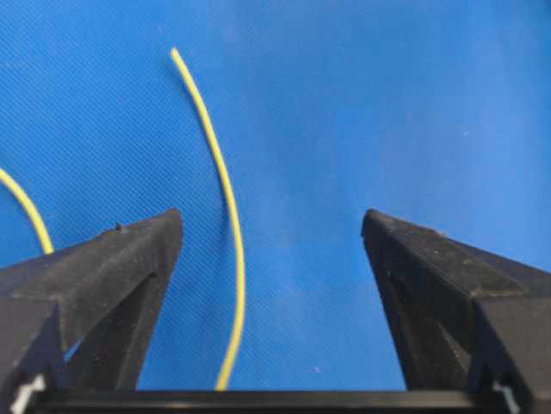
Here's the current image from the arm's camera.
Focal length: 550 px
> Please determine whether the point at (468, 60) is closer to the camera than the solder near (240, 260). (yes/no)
No
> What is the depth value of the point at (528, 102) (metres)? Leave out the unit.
0.259
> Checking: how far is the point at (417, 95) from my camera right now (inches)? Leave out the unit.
9.5
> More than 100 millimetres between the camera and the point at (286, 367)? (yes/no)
Yes
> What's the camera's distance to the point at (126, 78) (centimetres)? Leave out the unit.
20.5
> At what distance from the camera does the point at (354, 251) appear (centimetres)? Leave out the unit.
22.4
